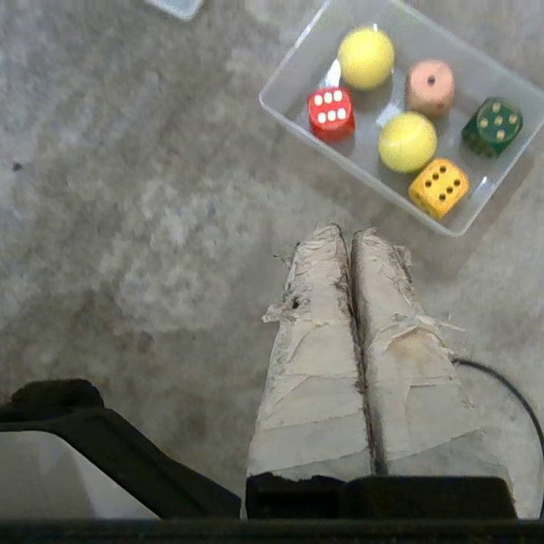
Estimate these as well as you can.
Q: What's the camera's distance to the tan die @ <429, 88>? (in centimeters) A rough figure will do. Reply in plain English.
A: The range from the camera to the tan die @ <429, 88> is 52cm.
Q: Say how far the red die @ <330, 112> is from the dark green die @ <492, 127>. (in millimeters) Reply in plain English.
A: The vector from the red die @ <330, 112> to the dark green die @ <492, 127> has a length of 173mm.
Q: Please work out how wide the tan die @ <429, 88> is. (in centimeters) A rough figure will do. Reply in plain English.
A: To grasp the tan die @ <429, 88>, the gripper must open about 5cm.
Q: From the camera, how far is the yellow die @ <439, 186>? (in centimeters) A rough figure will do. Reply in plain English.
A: Seen from the camera, the yellow die @ <439, 186> lies at a depth of 51cm.
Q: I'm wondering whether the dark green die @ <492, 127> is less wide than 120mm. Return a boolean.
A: True
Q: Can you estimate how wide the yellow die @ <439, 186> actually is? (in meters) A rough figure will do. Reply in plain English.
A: The real-world width of the yellow die @ <439, 186> is close to 0.06m.
